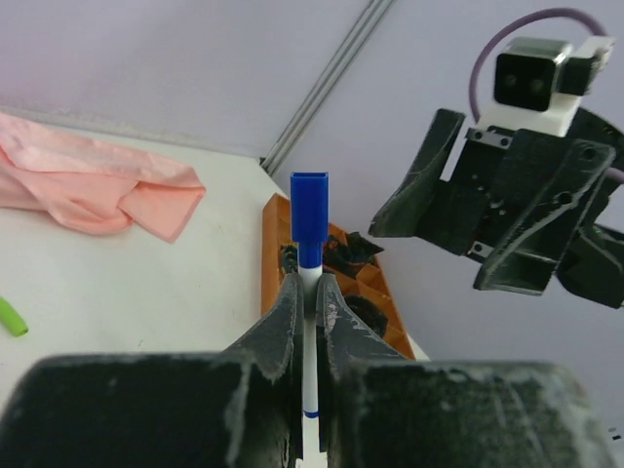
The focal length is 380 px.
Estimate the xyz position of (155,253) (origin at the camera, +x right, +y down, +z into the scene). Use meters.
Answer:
(-0.216, 0.028, 0.504)

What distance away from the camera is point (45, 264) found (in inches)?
15.51

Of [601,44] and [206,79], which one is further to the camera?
[206,79]

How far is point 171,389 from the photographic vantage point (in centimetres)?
3.2

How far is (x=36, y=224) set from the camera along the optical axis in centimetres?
42.4

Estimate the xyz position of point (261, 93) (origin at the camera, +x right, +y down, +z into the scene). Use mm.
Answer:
(-120, -301, 816)

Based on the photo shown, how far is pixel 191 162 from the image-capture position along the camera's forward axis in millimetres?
744

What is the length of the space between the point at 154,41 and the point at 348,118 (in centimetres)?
44.8

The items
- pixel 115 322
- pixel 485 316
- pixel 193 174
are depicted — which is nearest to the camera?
pixel 115 322

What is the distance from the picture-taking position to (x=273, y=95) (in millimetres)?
843

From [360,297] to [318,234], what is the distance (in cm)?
47.8

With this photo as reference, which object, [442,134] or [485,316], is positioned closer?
[442,134]

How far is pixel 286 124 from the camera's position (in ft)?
3.115

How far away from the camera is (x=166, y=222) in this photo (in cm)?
56.2

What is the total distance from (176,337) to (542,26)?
0.796m

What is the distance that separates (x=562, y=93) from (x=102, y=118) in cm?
64.1

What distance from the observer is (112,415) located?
0.102ft
